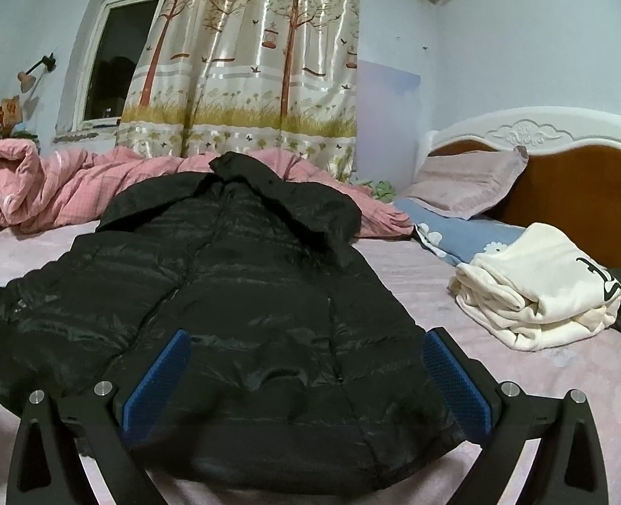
A string stretched from the pink pillow located at (467, 182) to the blue floral pillow located at (458, 228) would measure 30 cm.
The range from the camera to the pink pillow located at (467, 182) is 83 cm.
The spot at pixel (337, 278) sits 40 cm from the camera.
The actual distance between the spot at pixel (423, 317) and the spot at pixel (97, 252) is close to 50 cm.
The distance from the camera to the blue floral pillow located at (458, 228) comes out to 65 cm.
